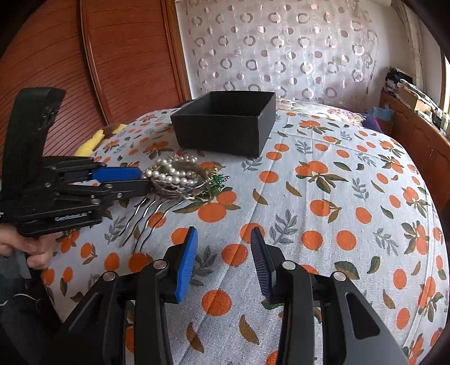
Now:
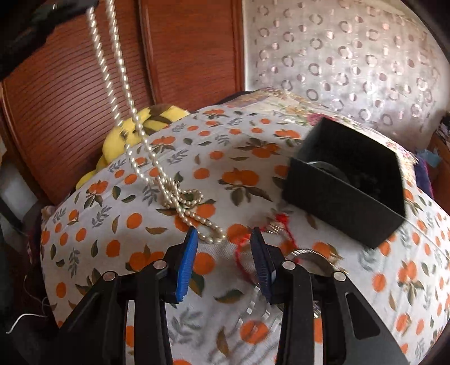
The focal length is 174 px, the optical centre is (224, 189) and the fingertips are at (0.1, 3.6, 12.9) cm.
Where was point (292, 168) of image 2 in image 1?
[176, 121]
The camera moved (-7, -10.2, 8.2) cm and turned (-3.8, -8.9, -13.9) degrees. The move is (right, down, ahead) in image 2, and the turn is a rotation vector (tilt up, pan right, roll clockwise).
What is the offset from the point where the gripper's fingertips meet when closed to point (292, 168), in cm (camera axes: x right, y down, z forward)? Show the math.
In image 1: (176, 121)
Lens distortion: too large to triangulate
Depth ≈ 14.5 cm
Right of the camera ≈ 6.0 cm
Down from the camera ≈ -1.9 cm
Offset = (right, down, depth) − fingertips = (6.0, -1.9, 14.5) − (0.1, 3.6, 12.9) = (5.9, -5.5, 1.6) cm
Would the fingertips close on that exact spot? no
